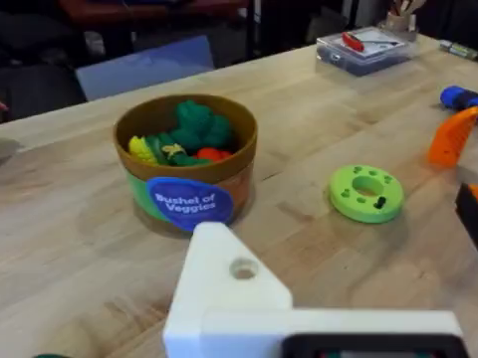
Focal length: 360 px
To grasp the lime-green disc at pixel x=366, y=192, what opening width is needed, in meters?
Approximately 0.084m.

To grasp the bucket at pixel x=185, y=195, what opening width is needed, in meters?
Approximately 0.115m.

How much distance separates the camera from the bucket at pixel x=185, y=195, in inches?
Approximately 12.8in.

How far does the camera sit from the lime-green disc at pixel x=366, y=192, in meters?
Approximately 0.447m.

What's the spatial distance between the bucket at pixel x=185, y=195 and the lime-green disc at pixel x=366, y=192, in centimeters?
Approximately 22.5cm.

